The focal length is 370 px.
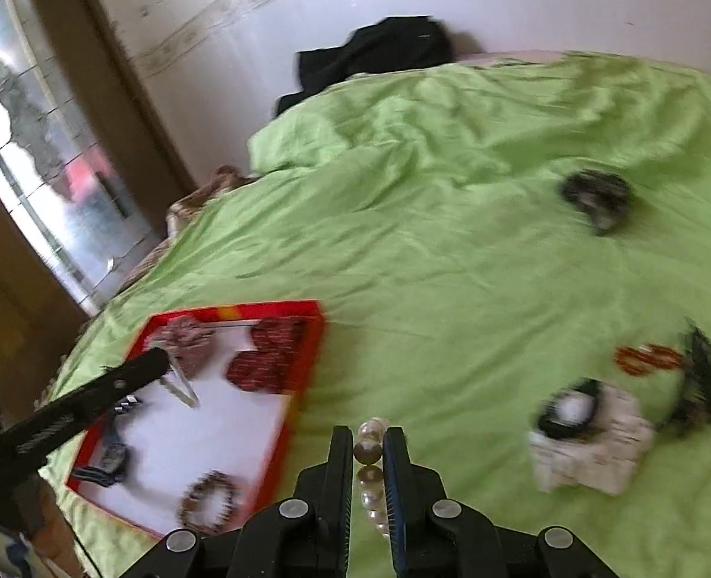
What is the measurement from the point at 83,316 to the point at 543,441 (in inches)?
45.77

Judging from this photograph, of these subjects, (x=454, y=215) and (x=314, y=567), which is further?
(x=454, y=215)

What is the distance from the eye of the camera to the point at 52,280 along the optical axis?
2.574 feet

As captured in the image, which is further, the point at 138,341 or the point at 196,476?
the point at 138,341

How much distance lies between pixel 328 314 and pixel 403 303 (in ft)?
0.274

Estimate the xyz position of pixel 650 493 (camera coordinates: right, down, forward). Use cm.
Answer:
(20.3, 12.9, 15.7)

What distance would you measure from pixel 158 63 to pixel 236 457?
131.0 cm

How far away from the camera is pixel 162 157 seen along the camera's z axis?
1.097 meters

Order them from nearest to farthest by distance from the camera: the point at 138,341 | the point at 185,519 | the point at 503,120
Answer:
the point at 185,519 < the point at 138,341 < the point at 503,120

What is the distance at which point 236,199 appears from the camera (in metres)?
0.674

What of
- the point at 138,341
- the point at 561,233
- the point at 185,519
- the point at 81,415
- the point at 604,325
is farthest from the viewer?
the point at 138,341

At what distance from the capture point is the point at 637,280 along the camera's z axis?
0.964 feet

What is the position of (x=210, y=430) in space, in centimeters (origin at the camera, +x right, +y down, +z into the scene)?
(-14.0, 13.1, 30.9)

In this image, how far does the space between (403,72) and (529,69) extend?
0.236 metres

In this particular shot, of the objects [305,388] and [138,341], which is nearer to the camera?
[305,388]

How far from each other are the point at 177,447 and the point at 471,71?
653 millimetres

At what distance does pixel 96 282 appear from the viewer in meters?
0.928

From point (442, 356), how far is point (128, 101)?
126.5cm

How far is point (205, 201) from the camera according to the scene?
0.810 m

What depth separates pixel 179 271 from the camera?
0.604 meters

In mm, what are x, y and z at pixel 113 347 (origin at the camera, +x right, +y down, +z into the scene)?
(-379, 77, 474)

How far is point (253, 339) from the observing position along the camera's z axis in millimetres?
353

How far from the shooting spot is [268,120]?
1.024m
